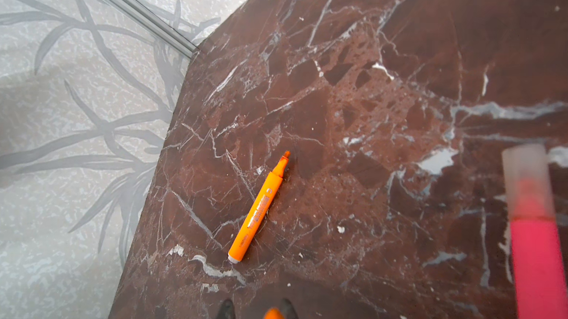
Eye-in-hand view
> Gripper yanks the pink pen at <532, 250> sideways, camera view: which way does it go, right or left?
left
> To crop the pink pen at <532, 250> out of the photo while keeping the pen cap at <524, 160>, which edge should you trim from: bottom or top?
bottom
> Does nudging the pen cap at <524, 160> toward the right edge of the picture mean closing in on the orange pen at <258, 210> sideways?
no
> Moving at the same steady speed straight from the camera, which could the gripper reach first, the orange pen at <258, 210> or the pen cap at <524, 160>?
the pen cap
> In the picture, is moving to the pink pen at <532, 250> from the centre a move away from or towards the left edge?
away from
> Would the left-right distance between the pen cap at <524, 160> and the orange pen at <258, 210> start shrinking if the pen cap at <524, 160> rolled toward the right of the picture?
no
